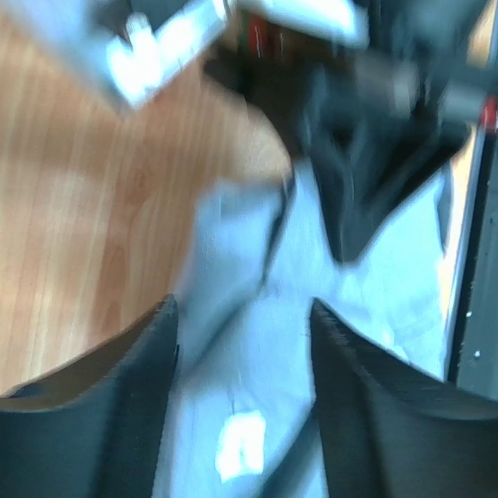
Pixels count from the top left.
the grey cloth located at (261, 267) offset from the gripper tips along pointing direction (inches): 3.3
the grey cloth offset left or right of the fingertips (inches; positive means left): -0.4
